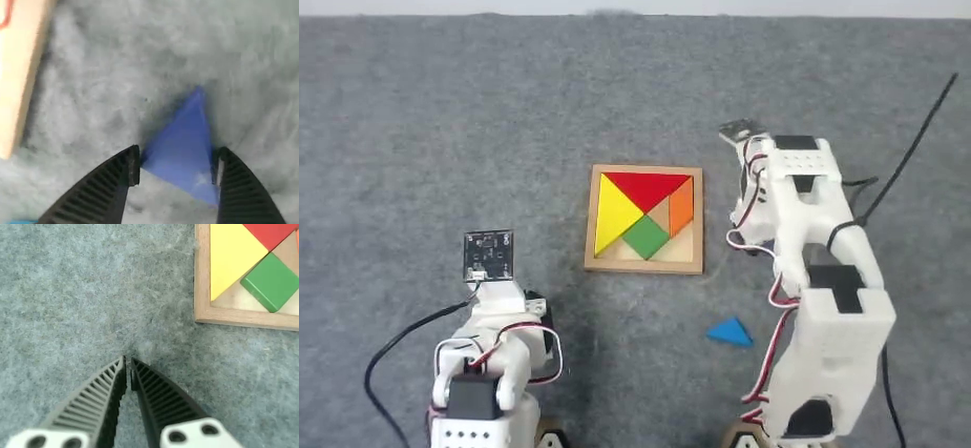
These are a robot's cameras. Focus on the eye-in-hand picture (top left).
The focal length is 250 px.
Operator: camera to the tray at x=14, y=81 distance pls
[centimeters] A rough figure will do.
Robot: About 10 centimeters.
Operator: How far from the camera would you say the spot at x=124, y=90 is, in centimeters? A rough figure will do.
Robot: About 11 centimeters.
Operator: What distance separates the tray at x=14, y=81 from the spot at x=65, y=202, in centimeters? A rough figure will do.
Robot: About 5 centimeters.
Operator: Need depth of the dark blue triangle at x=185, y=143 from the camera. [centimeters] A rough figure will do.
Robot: About 11 centimeters.
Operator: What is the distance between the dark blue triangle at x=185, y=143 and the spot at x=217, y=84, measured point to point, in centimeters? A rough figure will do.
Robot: About 3 centimeters.
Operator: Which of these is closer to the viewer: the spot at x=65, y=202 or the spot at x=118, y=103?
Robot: The spot at x=65, y=202.
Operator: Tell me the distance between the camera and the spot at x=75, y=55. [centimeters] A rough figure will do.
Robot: About 10 centimeters.
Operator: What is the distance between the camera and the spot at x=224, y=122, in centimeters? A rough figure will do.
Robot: About 11 centimeters.
